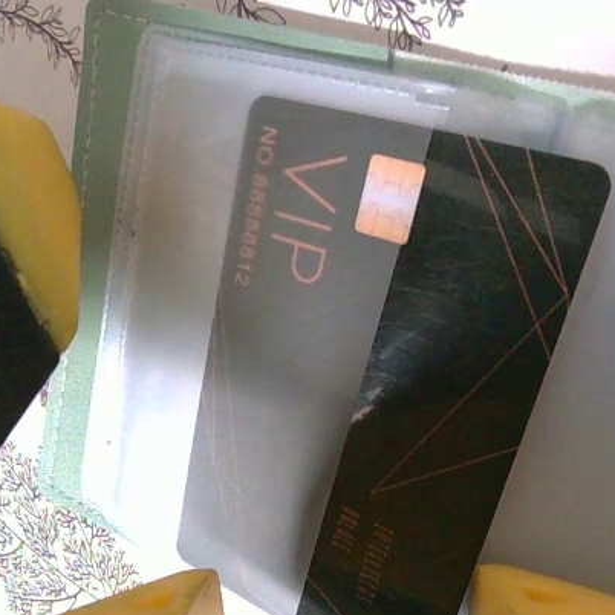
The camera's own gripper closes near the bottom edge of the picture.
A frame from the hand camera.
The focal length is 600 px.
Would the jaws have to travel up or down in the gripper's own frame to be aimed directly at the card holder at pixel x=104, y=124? Up
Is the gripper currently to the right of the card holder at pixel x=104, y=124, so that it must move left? Yes
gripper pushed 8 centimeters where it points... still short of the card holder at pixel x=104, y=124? No
